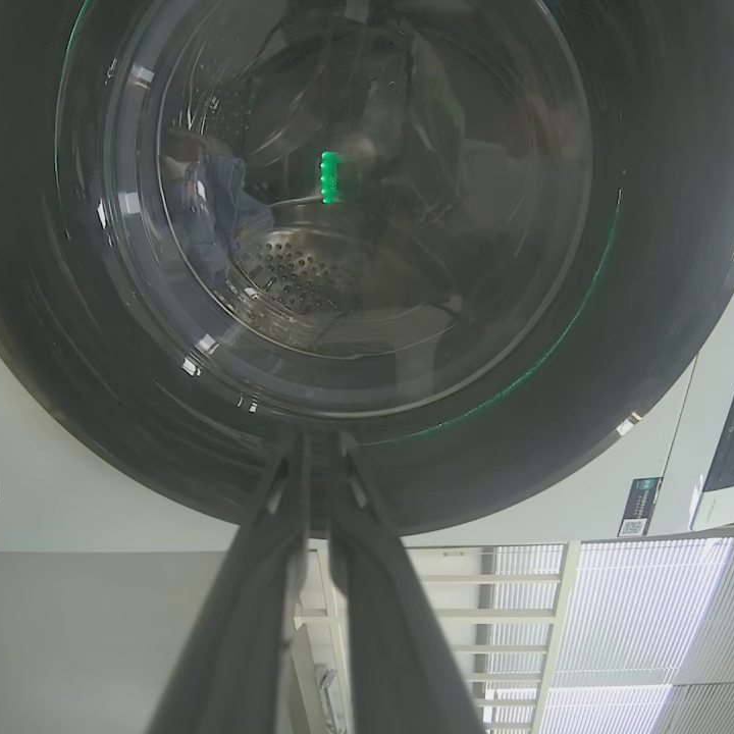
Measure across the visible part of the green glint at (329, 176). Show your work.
Real size ≈ 3.5 cm
Endpoints: (328, 203), (330, 151)
Size in pixels = √((330 − 328)² + (203 − 151)²) = 52 px
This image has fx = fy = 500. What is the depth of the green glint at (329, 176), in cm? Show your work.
Depth = focal length × real size / size in pixels = 500 × 3.5 / 52 = 33.7 cm
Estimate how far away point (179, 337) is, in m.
0.391
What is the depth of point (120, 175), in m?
0.341
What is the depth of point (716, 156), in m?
0.267
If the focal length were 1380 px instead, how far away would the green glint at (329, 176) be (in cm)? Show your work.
Depth = focal length × real size / size in pixels = 1380 × 3.5 / 52 = 92.9 cm
